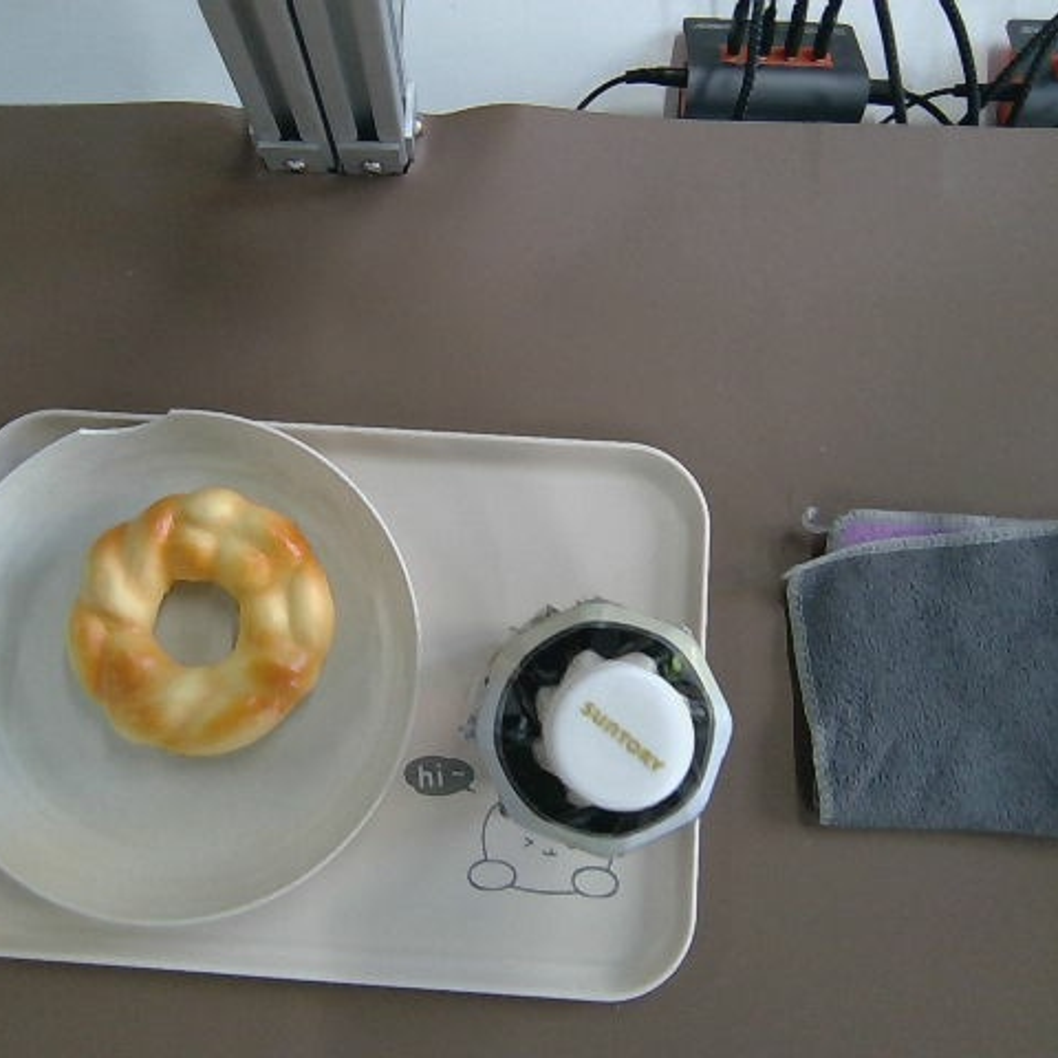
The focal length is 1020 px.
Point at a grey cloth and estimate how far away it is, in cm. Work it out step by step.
Position in the image: (955, 638)
Edges: (959, 516), (959, 829)
Span in pixels = 829 - 516 = 313 px
Real span ≈ 12.3 cm
Depth = focal length · real span / span in pixels = 1020 · 12.3 / 313 = 40.1 cm
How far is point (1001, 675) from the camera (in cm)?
40.6
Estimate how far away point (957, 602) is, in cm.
41.0
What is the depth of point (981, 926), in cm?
40.1
